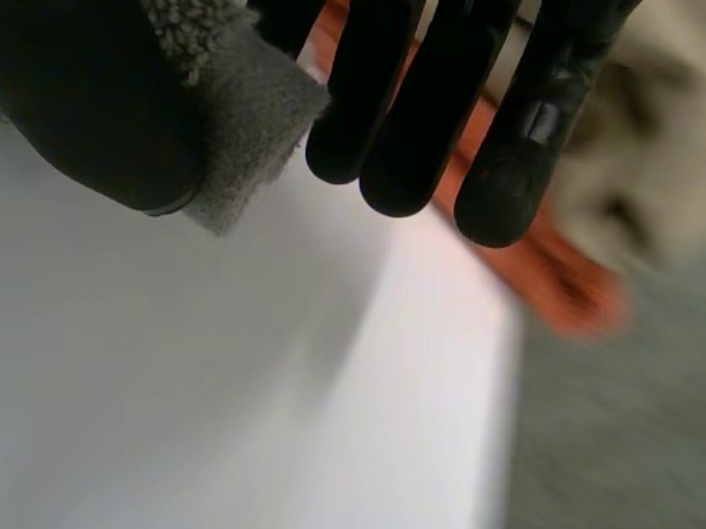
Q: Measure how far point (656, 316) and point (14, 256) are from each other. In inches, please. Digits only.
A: 32.1
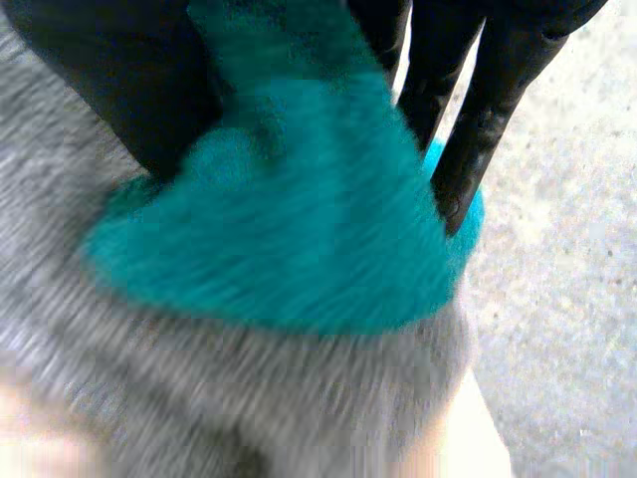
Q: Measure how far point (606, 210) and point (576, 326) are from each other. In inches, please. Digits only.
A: 6.2
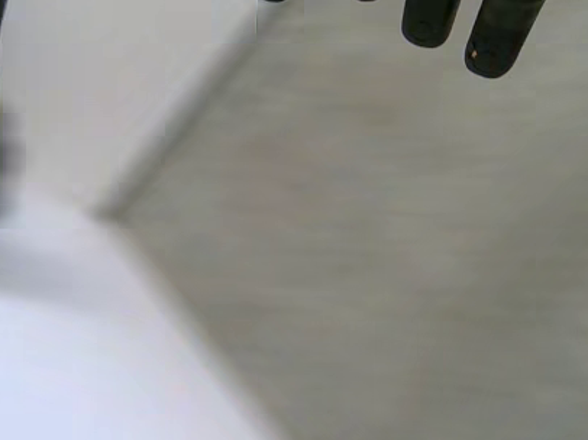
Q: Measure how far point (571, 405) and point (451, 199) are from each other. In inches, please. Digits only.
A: 9.8
